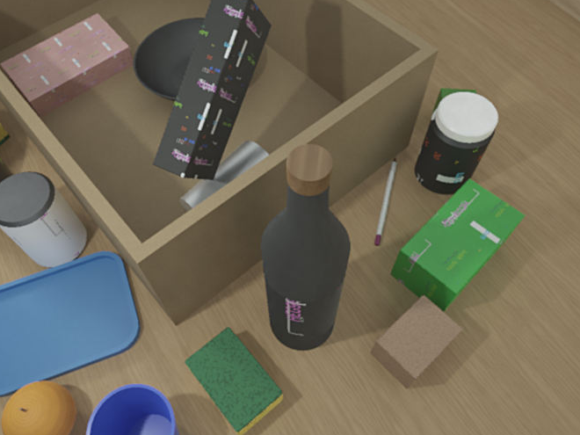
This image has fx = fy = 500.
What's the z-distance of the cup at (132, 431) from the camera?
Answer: 20.4 in.
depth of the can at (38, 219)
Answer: 21.0 in.
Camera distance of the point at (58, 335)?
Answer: 22.5 in.
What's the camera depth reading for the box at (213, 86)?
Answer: 19.2 in.
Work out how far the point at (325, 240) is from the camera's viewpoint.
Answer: 15.1 in.
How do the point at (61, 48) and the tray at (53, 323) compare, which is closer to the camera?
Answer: The tray at (53, 323).
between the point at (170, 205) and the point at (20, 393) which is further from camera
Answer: The point at (170, 205).
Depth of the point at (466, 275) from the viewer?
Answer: 21.3 in.
